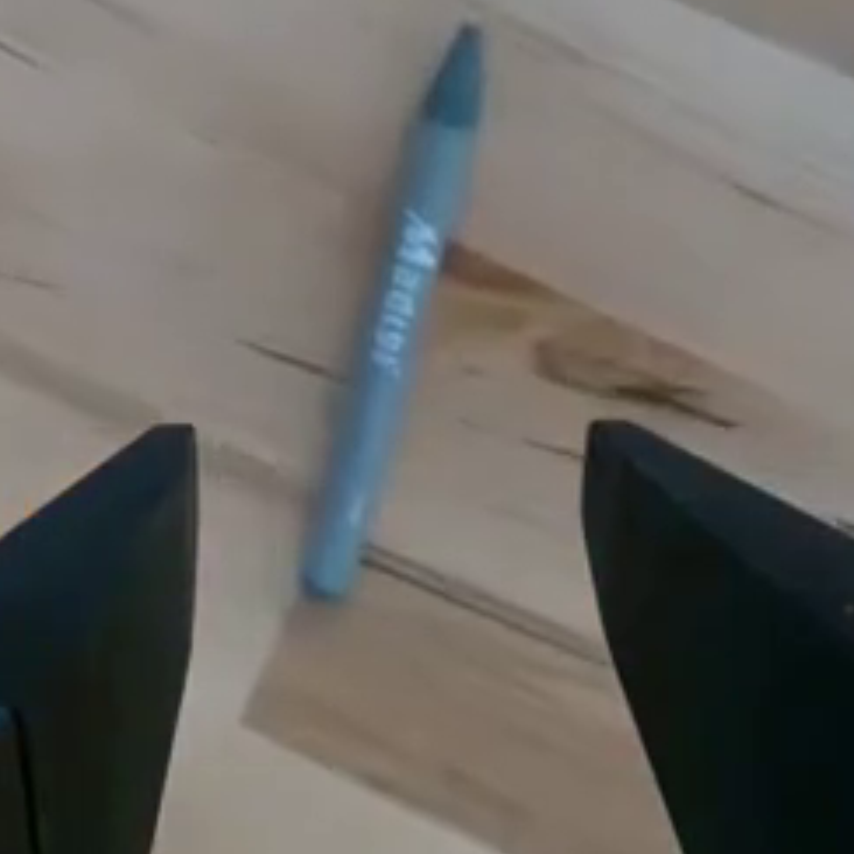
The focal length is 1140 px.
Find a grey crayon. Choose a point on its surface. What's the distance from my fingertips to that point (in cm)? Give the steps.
Where the fingertips would meet: pixel (410, 471), depth: about 10.9 cm
Grey crayon: pixel (390, 330), depth: about 16.9 cm
Ahead = object depth - fingertip depth = 16.9 - 10.9 = 6.0 cm
Right of the fingertips: about 0.3 cm
Down from the fingertips: about -1.1 cm
Straight-line distance = sqrt(ahead^2 + right^2 + down^2) = sqrt(6.0^2 + 0.3^2 + (-1.1)^2) = 6.1 cm
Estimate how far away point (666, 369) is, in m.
0.17
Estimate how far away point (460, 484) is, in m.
0.17
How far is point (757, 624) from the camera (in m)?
0.07
